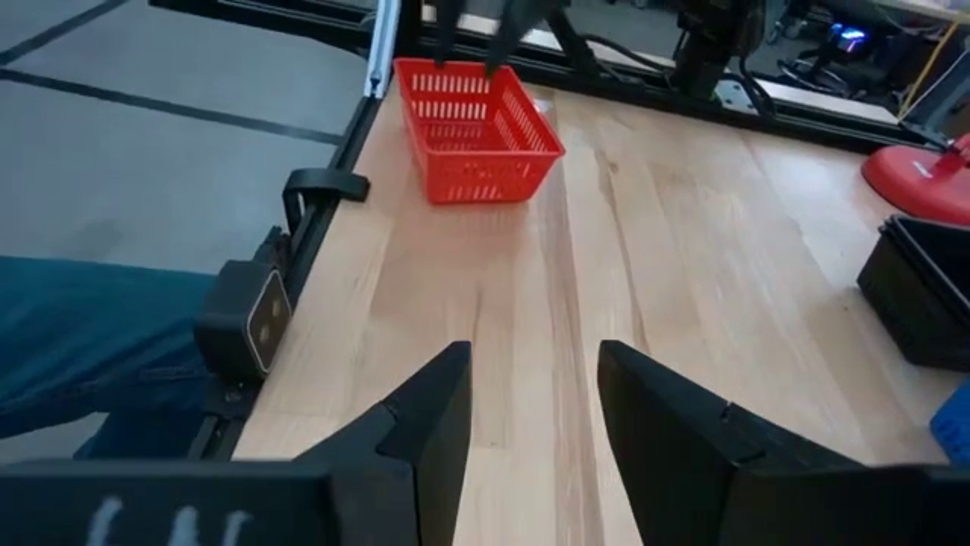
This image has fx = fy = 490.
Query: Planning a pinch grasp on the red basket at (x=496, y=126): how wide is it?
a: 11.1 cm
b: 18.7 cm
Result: a
